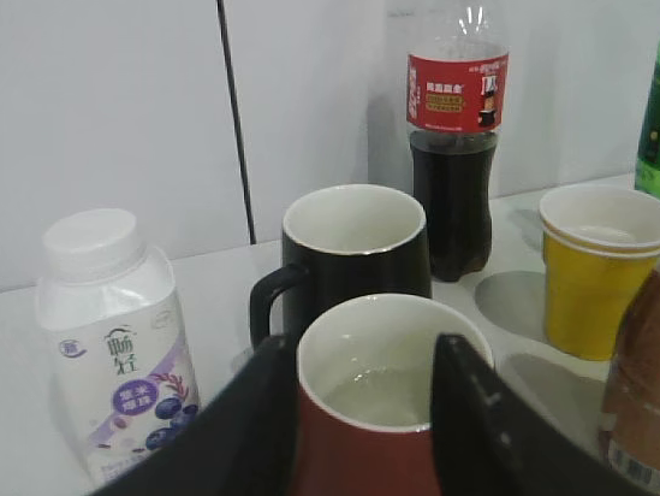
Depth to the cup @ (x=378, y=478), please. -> 198 millimetres
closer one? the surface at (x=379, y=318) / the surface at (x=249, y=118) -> the surface at (x=379, y=318)
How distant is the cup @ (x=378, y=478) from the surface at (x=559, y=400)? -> 161 millimetres
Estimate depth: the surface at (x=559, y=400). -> 318 millimetres
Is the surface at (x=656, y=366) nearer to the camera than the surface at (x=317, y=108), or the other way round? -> the surface at (x=656, y=366)
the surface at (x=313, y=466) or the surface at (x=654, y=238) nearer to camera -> the surface at (x=313, y=466)
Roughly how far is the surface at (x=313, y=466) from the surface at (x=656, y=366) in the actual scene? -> 141 millimetres
